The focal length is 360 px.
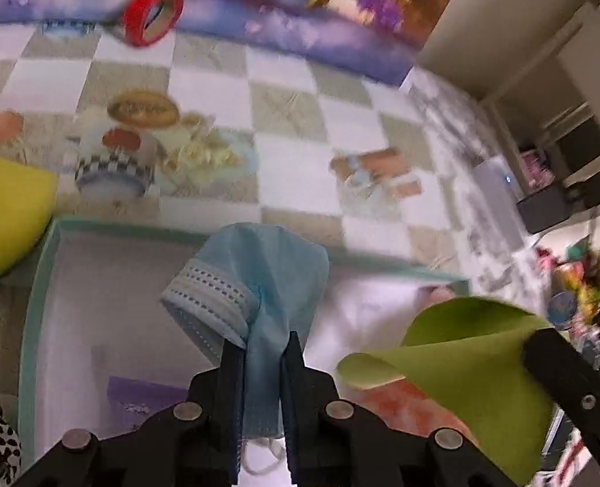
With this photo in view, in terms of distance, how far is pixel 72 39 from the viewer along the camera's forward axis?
0.220 metres

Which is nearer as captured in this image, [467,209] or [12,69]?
[12,69]

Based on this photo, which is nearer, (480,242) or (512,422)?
(512,422)

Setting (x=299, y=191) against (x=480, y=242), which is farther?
(x=480, y=242)

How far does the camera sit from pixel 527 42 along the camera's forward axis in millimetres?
422

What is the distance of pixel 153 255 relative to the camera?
0.607 ft

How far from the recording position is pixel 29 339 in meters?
0.125

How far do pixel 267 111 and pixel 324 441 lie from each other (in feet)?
0.836

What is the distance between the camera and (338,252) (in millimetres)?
252

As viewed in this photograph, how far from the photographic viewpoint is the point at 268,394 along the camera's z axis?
0.107 meters

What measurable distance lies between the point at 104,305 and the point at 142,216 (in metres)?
0.060

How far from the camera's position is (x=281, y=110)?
11.13 inches

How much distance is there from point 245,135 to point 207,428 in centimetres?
22.1

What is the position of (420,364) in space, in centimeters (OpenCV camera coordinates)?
(5.1, 4.9, 13.6)

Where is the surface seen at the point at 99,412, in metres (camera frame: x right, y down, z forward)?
(-0.101, 0.088, 0.147)

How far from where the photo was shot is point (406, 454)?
0.227 ft

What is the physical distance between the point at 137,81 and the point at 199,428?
253mm
